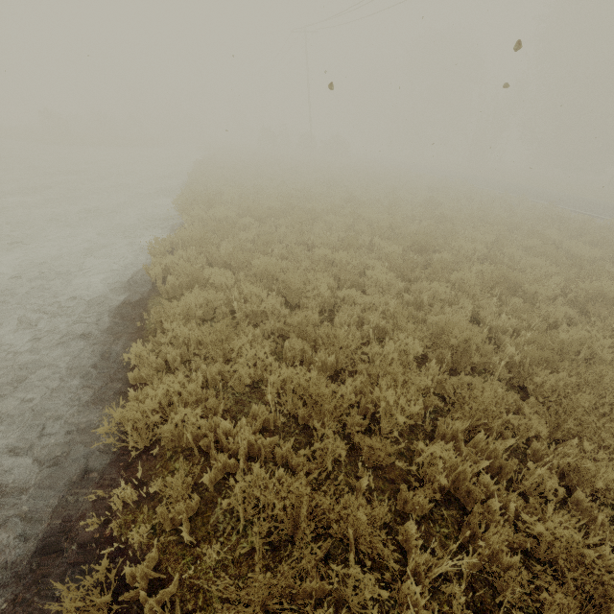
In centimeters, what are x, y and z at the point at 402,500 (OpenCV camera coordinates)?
(88, 178, 283)

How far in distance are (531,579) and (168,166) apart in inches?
1070

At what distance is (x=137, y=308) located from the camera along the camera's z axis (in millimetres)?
5566

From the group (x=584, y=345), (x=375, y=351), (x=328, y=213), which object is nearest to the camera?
(x=375, y=351)

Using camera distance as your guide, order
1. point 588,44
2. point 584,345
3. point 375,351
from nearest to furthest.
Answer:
point 375,351 < point 584,345 < point 588,44

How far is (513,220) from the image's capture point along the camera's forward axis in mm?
11930

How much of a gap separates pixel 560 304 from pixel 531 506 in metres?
5.28

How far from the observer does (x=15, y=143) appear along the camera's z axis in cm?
2708

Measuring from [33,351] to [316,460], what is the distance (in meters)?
4.42

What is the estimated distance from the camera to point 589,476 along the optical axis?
295 centimetres

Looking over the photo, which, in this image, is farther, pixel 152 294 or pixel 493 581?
pixel 152 294

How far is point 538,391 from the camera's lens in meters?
4.29

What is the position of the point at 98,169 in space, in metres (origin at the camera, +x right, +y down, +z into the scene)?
(-12.91, -8.52, 19.00)

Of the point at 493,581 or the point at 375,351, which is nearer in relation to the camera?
the point at 493,581

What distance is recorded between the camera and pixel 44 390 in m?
3.88

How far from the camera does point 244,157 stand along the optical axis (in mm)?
27078

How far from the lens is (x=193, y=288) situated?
6141 millimetres

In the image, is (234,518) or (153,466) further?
(153,466)

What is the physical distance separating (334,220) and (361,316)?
6025mm
